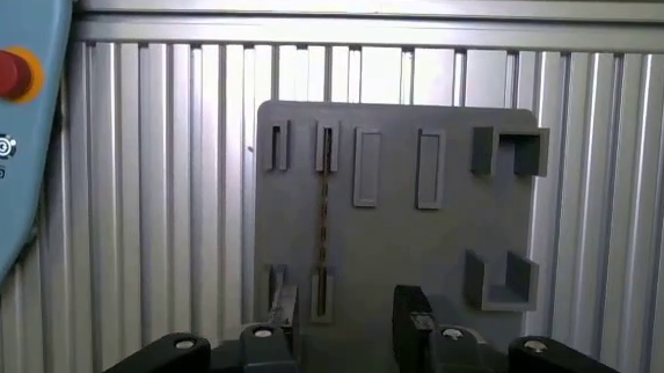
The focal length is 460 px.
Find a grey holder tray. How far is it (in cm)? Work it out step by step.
Pixel: (431, 183)
Endpoints: (255, 239), (526, 247)
Apparent span = √((526 - 255)² + (247 - 239)²) = 271 px
Physical span ≈ 20.6 cm
Depth = focal length · physical span / apparent span = 460 · 20.6 / 271 = 35.0 cm
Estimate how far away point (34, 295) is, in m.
0.360
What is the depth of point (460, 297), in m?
0.349
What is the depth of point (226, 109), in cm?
34.6
